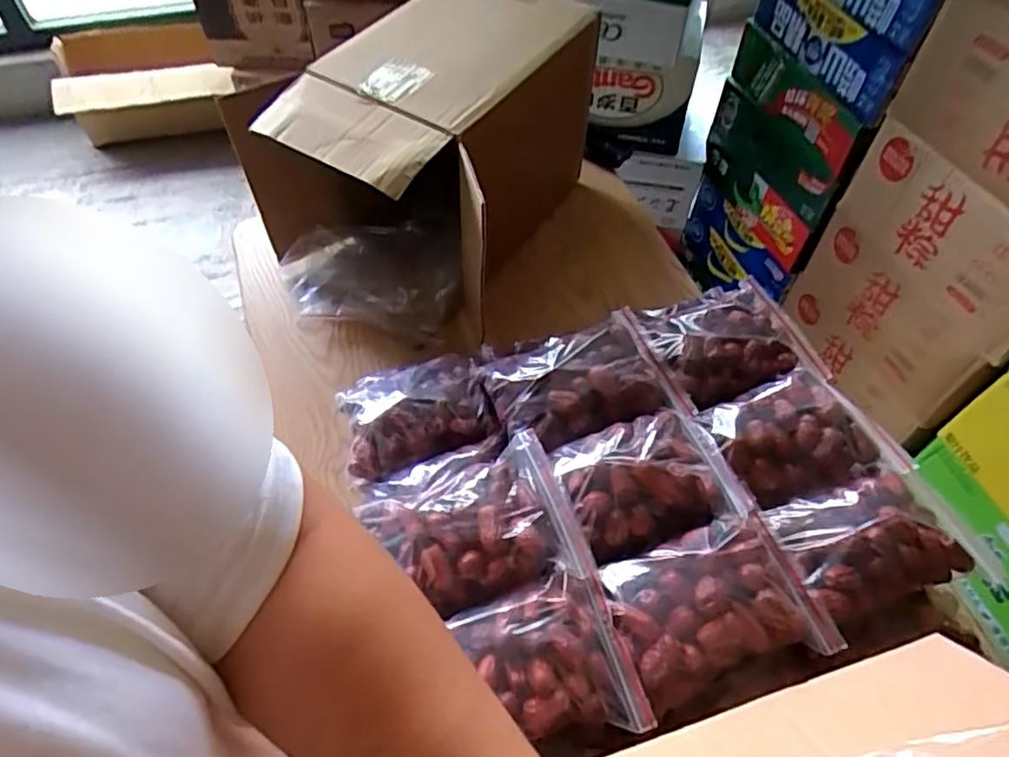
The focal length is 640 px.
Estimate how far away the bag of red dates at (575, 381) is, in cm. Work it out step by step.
Edge pixels: (500, 424), (656, 363)
Real span ≈ 15.7 cm
Span in the image = sqrt((656 - 500)^2 + (424 - 363)^2) = 168 px
Distance = focal length * real span / span in the image = 640 * 15.7 / 168 = 59.8 cm
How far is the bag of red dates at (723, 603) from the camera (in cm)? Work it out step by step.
Edge pixels: (627, 648), (799, 577)
Real span ≈ 14.2 cm
Span in the image = sqrt((799 - 627)^2 + (648 - 577)^2) = 186 px
Distance = focal length * real span / span in the image = 640 * 14.2 / 186 = 48.9 cm
